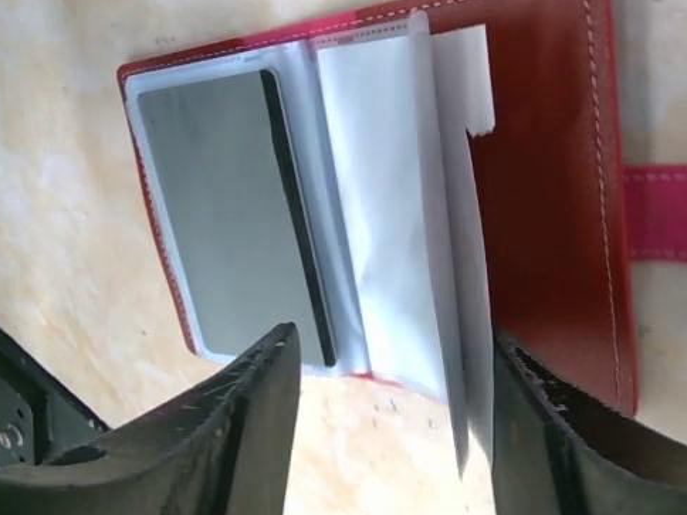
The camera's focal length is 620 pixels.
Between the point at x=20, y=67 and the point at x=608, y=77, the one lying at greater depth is the point at x=20, y=67.
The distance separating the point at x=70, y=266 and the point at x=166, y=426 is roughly 22 centimetres.
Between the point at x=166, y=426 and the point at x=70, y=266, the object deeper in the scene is the point at x=70, y=266.
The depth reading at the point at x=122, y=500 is 5 centimetres.
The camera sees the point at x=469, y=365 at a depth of 15 centimetres.
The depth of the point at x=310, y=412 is 22 centimetres.
